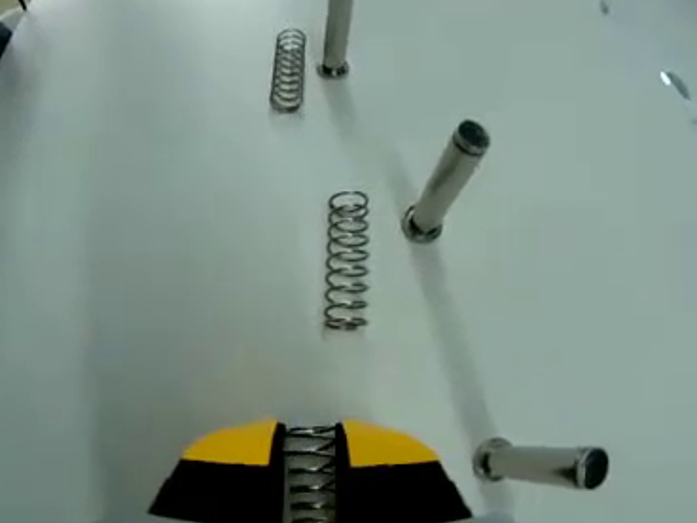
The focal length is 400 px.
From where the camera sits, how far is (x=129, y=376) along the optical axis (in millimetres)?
125

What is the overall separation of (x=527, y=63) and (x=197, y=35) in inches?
8.41

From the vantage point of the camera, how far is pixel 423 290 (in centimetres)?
15.3

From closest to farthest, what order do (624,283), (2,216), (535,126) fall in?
(2,216), (624,283), (535,126)

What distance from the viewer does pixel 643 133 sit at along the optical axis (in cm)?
22.2

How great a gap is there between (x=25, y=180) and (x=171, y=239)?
3.68 inches

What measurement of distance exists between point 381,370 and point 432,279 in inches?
1.64

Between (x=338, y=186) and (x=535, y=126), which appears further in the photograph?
(x=535, y=126)

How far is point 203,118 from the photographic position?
172mm

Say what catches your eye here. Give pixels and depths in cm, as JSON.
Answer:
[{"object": "spring", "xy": [311, 506], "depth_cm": 11.7}]

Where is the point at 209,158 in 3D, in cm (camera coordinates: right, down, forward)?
(-6.1, -4.5, 16.4)

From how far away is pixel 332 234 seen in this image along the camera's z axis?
15.8 centimetres

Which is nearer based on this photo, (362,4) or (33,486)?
(33,486)

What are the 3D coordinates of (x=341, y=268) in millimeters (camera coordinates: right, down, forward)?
(-3, 3, 153)

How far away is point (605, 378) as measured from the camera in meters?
0.149

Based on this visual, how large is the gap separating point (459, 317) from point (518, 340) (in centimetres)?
2.8

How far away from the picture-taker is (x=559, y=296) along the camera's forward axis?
16.1 centimetres

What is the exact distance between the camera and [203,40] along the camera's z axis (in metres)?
0.195
